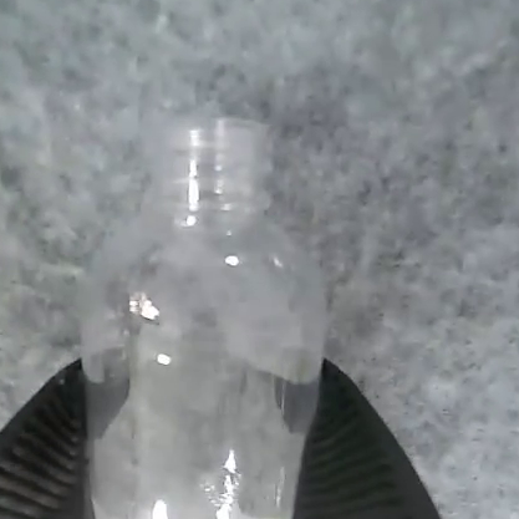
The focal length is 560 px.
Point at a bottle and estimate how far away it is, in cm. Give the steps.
Pixel: (203, 324)
Edge pixels: (82, 346), (322, 346)
Size in pixels = 322 - 82 = 240 px
Actual size: about 5.1 cm
Depth = focal length * actual size / size in pixels = 560 * 5.1 / 240 = 11.9 cm
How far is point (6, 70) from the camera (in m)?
0.105
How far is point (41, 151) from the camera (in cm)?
11.1
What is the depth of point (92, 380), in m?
0.116
